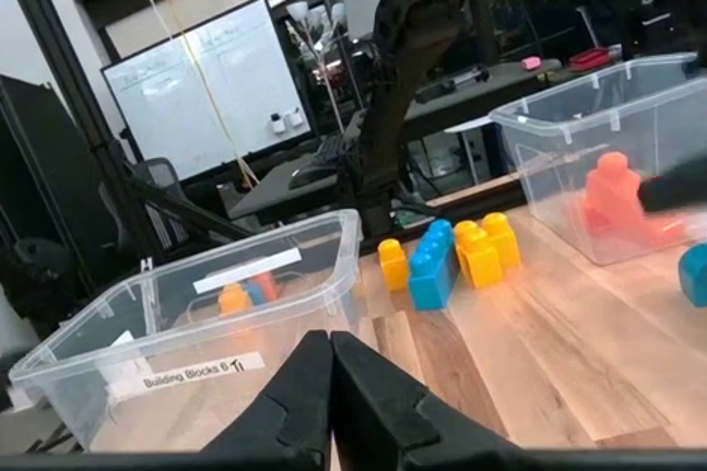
How far forward of the tool tip is the blue block near (433, 264), along the tool axis?
15.6 inches from the fingertips.
Say whether the arm needs to shift left or right to align with the blue block near (433, 264).
Right, as far as I can tell.
